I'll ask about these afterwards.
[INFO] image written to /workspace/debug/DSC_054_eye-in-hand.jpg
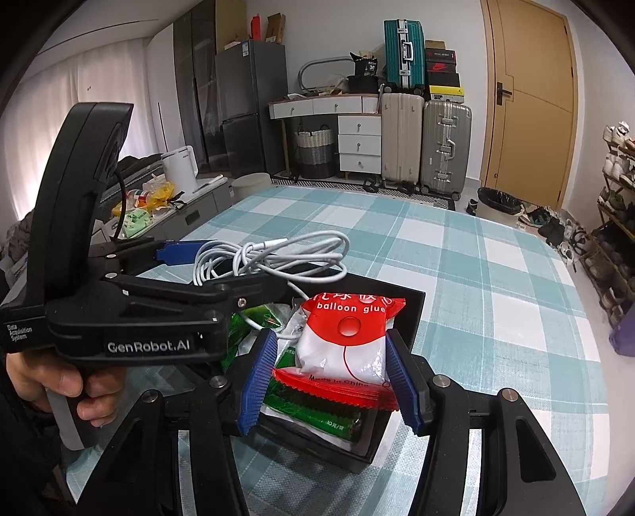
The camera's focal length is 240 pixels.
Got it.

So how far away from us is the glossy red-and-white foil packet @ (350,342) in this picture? around 11.3 centimetres
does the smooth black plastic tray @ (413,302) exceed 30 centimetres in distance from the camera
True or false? false
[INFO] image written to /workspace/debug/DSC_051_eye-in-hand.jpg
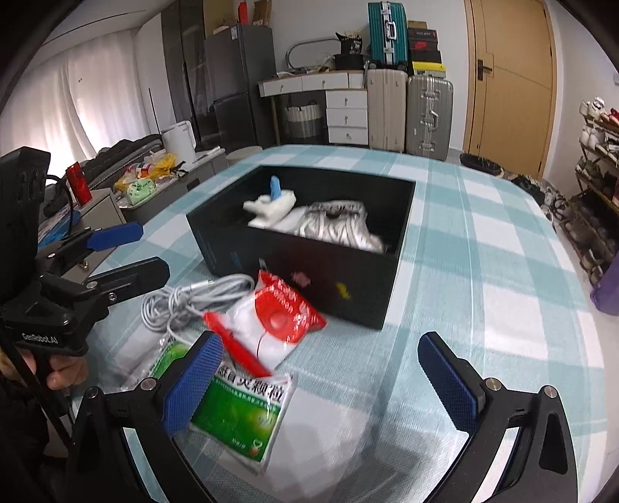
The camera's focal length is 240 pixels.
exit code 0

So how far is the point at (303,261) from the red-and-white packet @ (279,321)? around 4.2 centimetres
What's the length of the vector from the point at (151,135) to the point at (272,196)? around 205.9 centimetres
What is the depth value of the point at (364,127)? around 163.8 centimetres
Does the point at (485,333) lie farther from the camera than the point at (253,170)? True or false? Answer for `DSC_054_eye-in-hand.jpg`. false
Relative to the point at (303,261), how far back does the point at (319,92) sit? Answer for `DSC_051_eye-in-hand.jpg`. around 163.6 centimetres
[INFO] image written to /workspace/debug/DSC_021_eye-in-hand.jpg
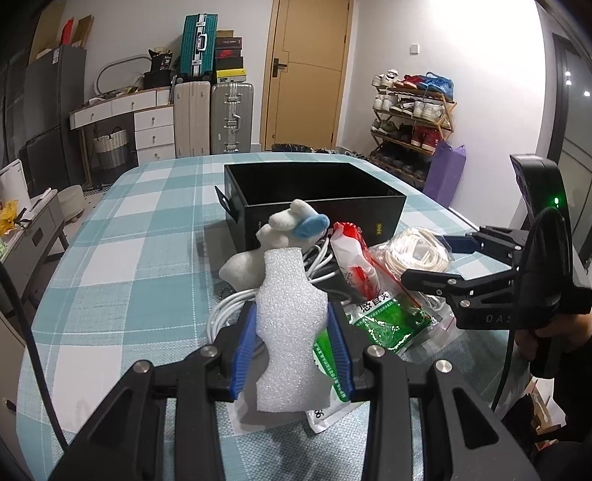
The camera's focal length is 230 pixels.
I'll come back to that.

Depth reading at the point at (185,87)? around 135.1 centimetres
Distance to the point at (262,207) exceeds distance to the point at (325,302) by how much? around 6.0 centimetres
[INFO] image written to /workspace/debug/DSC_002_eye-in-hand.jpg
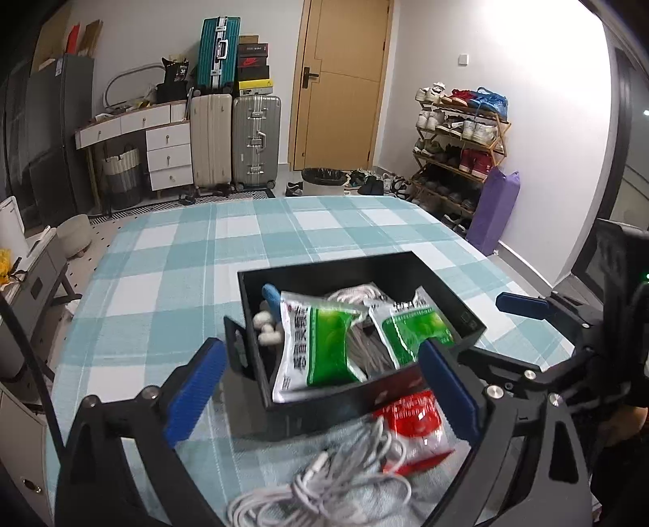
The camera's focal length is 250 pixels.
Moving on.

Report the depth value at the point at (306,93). around 186.3 centimetres
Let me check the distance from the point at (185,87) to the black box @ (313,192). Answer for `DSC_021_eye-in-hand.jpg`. around 175.5 centimetres
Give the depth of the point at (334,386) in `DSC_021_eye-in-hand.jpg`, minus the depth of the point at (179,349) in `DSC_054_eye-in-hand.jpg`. 4.1 centimetres
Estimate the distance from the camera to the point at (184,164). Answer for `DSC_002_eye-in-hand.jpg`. around 148.6 centimetres
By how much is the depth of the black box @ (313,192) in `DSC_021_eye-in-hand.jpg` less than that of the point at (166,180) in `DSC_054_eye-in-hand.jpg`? 53.5 centimetres
